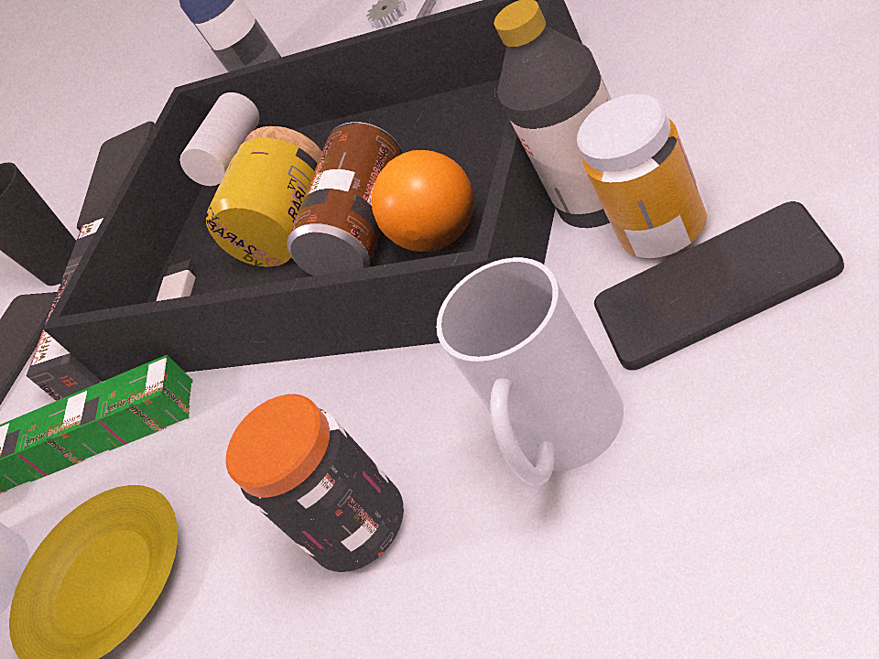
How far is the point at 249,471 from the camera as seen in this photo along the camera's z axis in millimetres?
585

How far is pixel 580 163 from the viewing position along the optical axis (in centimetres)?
69.9

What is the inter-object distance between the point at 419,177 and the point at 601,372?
22.4 centimetres

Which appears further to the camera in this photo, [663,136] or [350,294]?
[350,294]

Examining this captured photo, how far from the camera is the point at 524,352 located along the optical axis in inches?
21.51

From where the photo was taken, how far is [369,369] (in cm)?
75.5

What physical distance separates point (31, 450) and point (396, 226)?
13.50 inches

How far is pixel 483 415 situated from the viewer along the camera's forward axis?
0.679m

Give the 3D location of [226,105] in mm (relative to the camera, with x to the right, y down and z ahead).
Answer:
(-185, -195, 905)

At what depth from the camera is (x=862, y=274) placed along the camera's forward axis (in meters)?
0.618

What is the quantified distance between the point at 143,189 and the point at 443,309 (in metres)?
0.465

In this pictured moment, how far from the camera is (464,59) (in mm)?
900

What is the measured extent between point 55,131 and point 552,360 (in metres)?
0.920

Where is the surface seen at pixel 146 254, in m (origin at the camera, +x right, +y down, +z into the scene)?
(-0.266, -0.068, 0.940)

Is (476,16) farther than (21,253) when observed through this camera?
No

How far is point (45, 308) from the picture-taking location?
996mm

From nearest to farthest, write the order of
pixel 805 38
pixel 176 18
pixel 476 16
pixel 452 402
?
pixel 452 402, pixel 805 38, pixel 476 16, pixel 176 18
